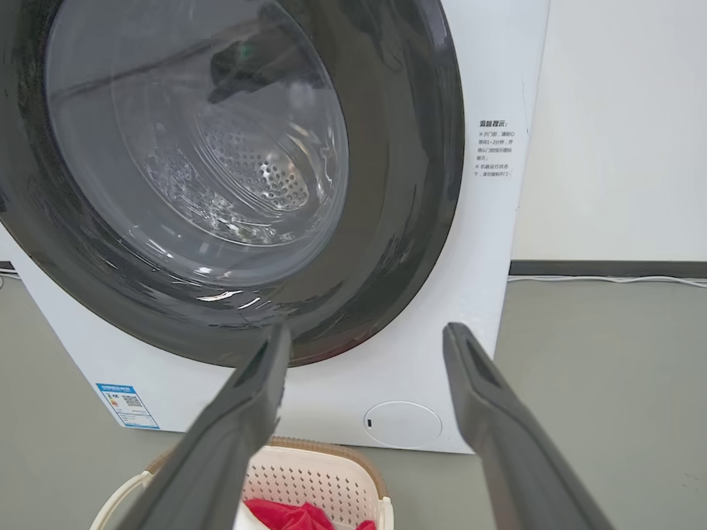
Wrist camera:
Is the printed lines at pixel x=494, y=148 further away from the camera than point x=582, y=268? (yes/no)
No

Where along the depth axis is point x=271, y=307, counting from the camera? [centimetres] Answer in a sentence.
The distance from the camera to point x=271, y=307 comes out to 43.8 cm.

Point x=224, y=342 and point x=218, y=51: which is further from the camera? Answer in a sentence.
From the camera's viewpoint, the farther of point x=224, y=342 and point x=218, y=51 is point x=224, y=342.

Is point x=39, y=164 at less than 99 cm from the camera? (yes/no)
Yes

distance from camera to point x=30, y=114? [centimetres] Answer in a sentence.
As far as I can tell, point x=30, y=114 is 38.0 cm from the camera.

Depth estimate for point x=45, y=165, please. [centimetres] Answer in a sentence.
Looking through the camera, point x=45, y=165 is about 40.7 cm away.

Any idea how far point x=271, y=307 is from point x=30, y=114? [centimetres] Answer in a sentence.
Between point x=271, y=307 and point x=30, y=114, the distance is 30.2 cm.

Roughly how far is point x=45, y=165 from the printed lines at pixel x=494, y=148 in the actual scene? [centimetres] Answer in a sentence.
The distance of point x=45, y=165 from the printed lines at pixel x=494, y=148 is about 45.4 cm.

